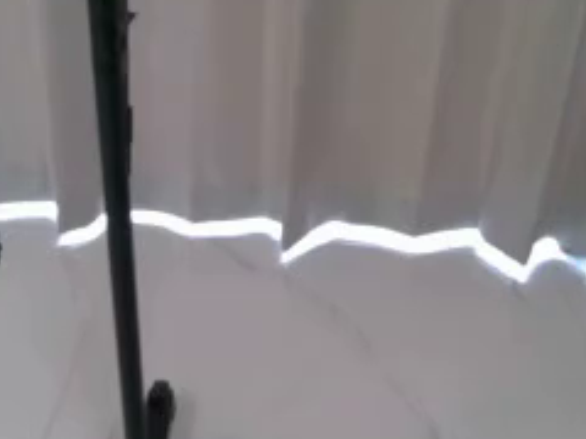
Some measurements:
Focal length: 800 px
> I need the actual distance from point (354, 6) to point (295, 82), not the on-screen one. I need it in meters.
0.15
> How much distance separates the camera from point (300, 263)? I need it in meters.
1.43
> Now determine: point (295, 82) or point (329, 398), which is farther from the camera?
point (295, 82)
